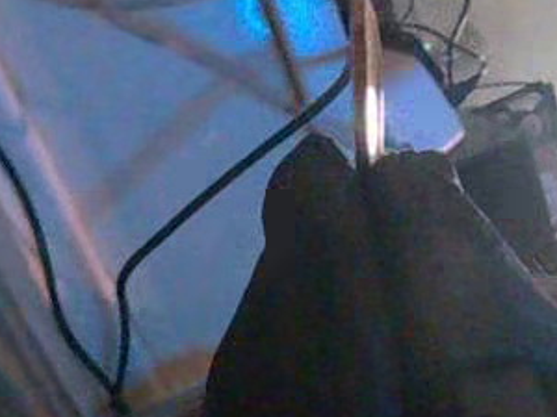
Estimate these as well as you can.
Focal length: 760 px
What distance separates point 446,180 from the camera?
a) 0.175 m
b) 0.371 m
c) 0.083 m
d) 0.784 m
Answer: c
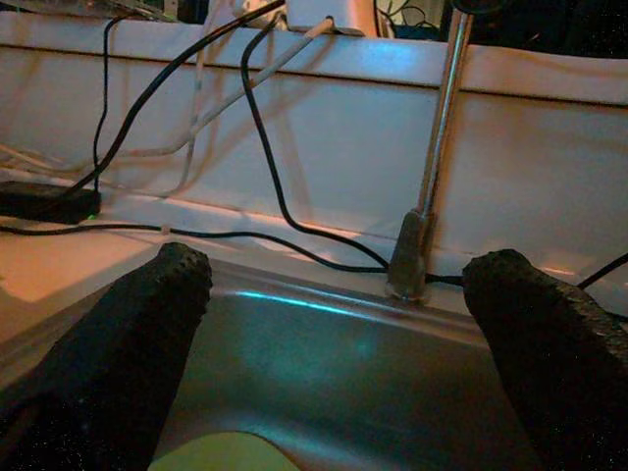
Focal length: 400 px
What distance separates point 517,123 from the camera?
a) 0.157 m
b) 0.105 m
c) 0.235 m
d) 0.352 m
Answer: d
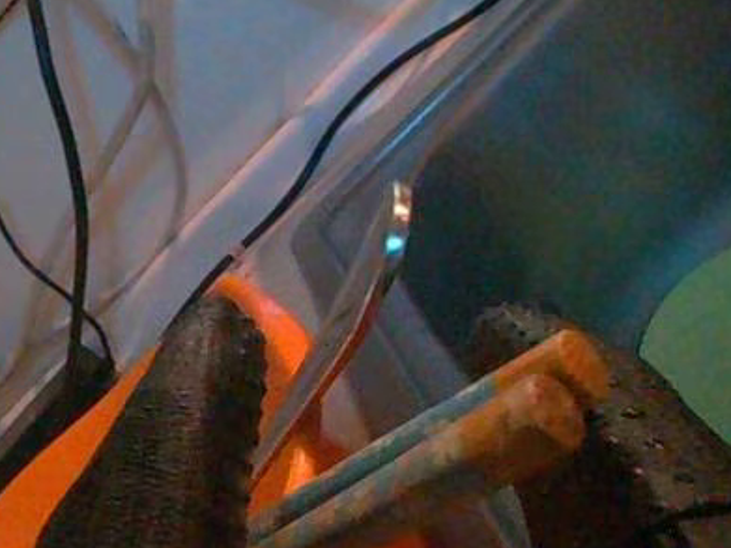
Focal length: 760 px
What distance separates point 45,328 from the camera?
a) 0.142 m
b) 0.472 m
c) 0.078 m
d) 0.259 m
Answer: b
